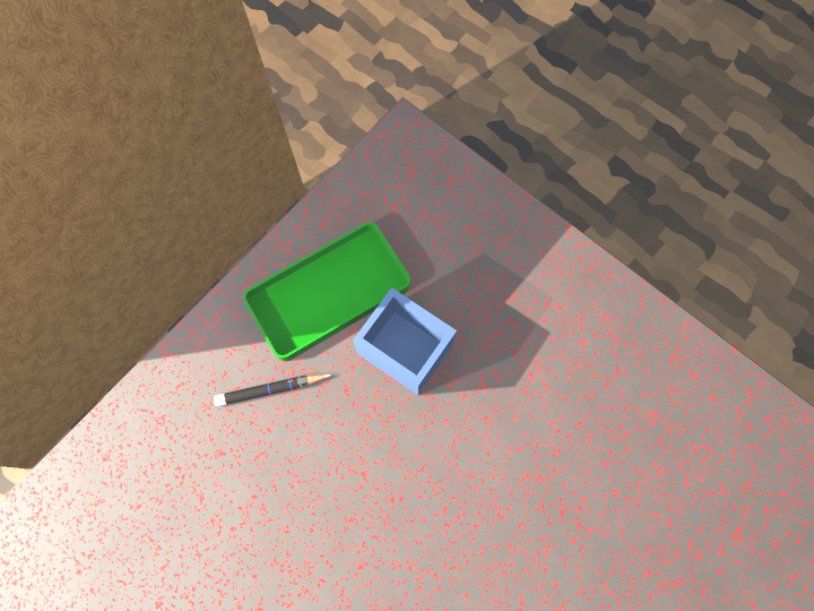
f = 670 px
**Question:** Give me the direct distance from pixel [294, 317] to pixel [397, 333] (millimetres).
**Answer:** 111

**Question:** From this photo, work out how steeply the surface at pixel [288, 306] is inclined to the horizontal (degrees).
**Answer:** 0

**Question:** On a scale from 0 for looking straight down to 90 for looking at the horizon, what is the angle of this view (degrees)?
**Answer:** 17

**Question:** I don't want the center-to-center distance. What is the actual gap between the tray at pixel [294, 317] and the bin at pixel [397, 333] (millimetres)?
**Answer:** 5

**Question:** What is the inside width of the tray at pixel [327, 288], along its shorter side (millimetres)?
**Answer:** 80

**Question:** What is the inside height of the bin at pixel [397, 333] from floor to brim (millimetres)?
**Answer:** 54

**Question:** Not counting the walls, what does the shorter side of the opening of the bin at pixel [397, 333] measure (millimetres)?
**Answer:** 51

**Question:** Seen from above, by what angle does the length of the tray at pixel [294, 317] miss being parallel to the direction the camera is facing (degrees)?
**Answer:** 59

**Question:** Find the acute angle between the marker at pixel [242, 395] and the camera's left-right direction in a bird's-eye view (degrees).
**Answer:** 13

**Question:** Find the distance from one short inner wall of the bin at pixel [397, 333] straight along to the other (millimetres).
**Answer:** 64

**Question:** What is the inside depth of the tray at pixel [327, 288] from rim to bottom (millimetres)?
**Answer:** 16

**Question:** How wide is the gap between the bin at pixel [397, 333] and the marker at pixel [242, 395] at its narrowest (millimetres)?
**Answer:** 36

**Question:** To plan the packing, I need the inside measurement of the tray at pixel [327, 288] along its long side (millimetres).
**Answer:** 158

